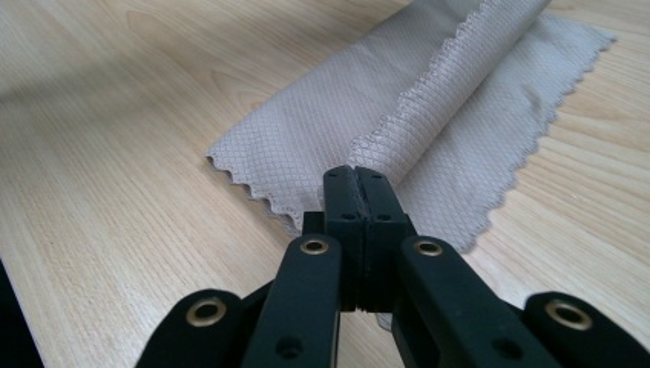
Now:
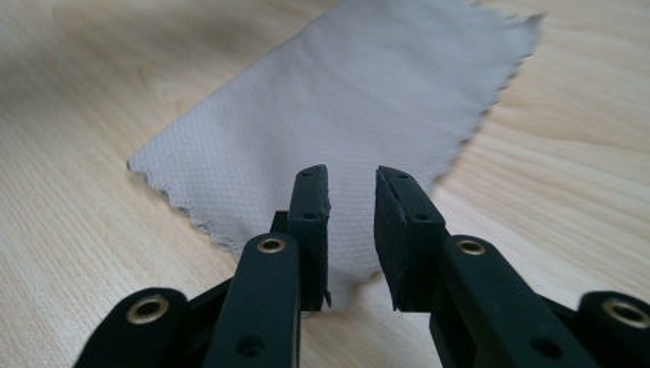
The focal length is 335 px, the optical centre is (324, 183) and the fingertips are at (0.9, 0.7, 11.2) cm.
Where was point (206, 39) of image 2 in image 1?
[276, 42]
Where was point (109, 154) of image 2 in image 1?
[188, 154]
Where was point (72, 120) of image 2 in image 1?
[151, 120]
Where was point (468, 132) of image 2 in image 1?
[534, 136]
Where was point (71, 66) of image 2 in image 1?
[145, 66]
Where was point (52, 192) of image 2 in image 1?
[136, 190]
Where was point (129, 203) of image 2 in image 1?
[211, 204]
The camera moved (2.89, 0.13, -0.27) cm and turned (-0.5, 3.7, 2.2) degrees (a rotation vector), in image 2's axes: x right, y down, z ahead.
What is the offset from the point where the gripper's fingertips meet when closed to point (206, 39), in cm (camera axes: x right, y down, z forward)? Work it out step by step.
Match in image 1: (276, 42)
Lens distortion: small
With the camera's turn undone = (276, 42) rotated by (0.5, -3.7, -2.2) degrees = (248, 39)
Shift in x = 248 - 206 = 42 px
Pixels from centre = 248 - 324 = -76 px
Depth = (focal length * move right - pixels from centre * move ahead) / shift = (335 * 2.89 - (-76) * (-0.27)) / 42 = (968.15 - 20.52) / 42 = 947.63 / 42 = 22.6 cm
Right of the camera ≈ -8.1 cm
Down from the camera ≈ -9.9 cm
Offset = (right, down, depth) - fingertips = (-8.1, -9.9, 22.6) - (0.9, 0.7, 11.2) = (-9.0, -10.6, 11.4) cm
Between the fingers? no
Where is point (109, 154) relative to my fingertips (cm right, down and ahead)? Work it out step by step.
Match in image 1: (188, 154)
Lens distortion: small
With the camera's turn undone = (188, 154) rotated by (0.5, -3.7, -2.2) degrees = (161, 156)
Shift in x = 161 - 109 = 52 px
Pixels from centre = 161 - 324 = -163 px
Depth = (focal length * move right - pixels from centre * move ahead) / shift = (335 * 2.89 - (-163) * (-0.27)) / 52 = (968.15 - 44.01) / 52 = 924.14 / 52 = 17.8 cm
Right of the camera = (x - centre x) * depth / focal length = (109 - 324) * 17.8 / 335 = -11.4 cm
Down from the camera = (y - centre y) * depth / focal length = (154 - 183) * 17.8 / 335 = -1.5 cm
Offset = (right, down, depth) - fingertips = (-11.4, -1.5, 17.8) - (0.9, 0.7, 11.2) = (-12.3, -2.2, 6.6) cm
Between the fingers? no
